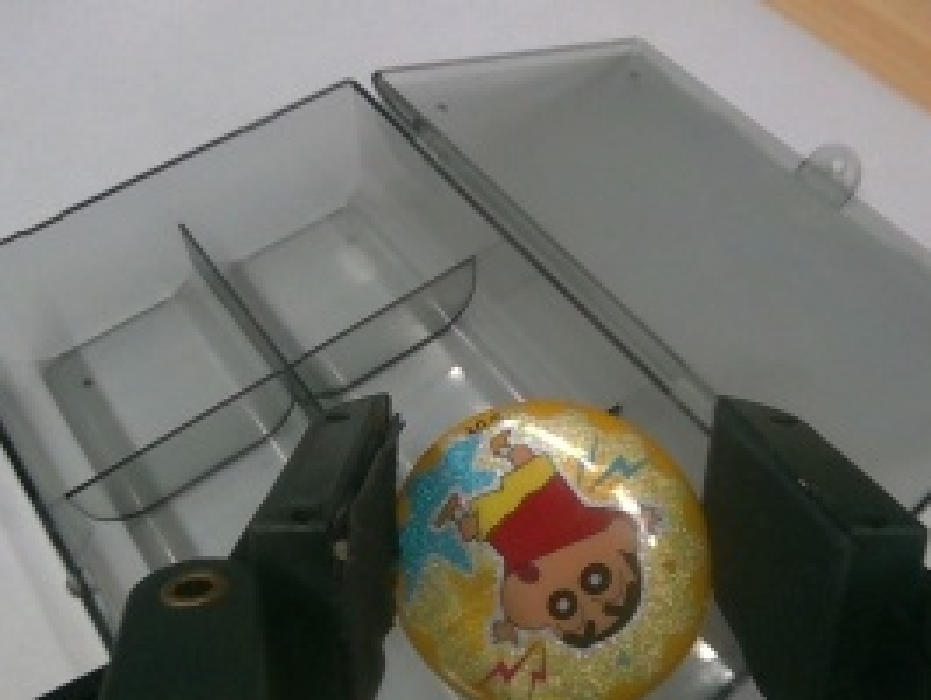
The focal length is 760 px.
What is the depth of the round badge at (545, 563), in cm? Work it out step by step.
Physical span ≈ 3.6 cm
Opposite edges: (400, 563), (708, 563)
Apparent span = 708 - 400 = 308 px
Distance = focal length · physical span / apparent span = 760 · 3.6 / 308 = 8.9 cm
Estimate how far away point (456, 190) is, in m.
0.199
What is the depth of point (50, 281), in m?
0.200
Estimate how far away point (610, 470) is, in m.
0.091
